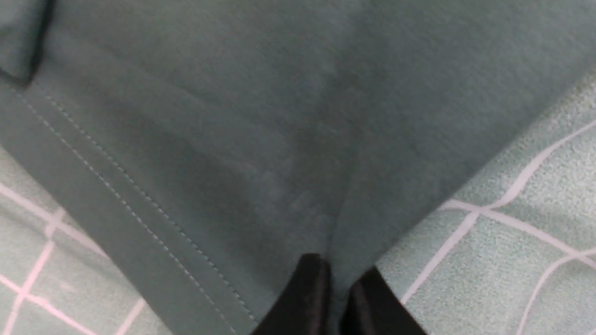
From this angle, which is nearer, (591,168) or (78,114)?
(591,168)

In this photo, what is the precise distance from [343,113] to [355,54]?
1.6cm

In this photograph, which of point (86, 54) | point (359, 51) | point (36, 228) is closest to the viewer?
point (359, 51)

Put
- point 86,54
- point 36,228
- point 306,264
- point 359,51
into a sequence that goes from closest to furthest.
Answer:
1. point 306,264
2. point 359,51
3. point 86,54
4. point 36,228

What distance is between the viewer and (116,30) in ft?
0.47

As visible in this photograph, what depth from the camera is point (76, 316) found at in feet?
0.65

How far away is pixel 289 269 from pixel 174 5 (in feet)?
0.27

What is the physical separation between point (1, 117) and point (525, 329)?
18.0 centimetres

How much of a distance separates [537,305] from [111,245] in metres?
0.14

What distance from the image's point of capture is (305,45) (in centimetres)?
13.3

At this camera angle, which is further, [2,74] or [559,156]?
[2,74]

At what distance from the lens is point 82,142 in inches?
6.27

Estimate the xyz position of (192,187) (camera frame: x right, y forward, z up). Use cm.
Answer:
(-3.2, 15.5, -0.6)

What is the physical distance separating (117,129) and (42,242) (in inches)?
2.31

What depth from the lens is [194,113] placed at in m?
0.15

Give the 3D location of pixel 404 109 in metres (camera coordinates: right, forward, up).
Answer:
(0.027, 0.128, 0.015)

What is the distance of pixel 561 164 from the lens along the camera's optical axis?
0.14 metres

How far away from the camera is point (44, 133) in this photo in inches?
6.33

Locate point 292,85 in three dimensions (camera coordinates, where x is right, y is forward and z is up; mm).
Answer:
(-2, 138, 22)

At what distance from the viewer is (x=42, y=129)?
6.32 inches

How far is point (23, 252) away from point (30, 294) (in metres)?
0.02

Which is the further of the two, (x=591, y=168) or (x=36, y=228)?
(x=36, y=228)

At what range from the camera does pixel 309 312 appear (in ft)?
0.29
